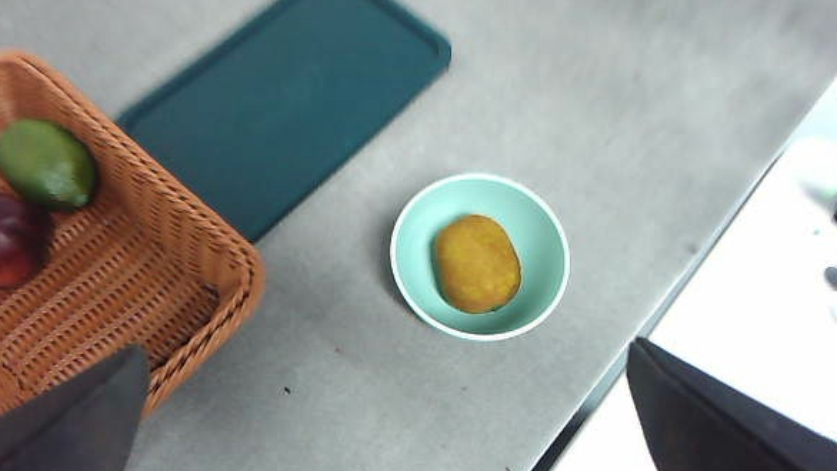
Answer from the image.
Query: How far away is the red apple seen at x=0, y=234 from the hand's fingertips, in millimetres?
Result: 396
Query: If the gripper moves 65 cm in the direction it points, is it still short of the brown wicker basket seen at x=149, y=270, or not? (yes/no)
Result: No.
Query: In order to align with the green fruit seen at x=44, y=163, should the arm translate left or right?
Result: left
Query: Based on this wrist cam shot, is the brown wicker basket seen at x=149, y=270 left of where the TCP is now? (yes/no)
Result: Yes.
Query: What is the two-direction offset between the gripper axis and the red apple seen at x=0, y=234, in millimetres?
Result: left: 256, down: 97
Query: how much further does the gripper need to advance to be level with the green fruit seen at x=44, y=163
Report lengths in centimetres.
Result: 32.8
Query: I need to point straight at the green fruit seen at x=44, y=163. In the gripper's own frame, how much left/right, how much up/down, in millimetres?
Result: left: 241, down: 61
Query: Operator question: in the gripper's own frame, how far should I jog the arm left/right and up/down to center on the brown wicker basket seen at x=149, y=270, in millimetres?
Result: left: 176, down: 140
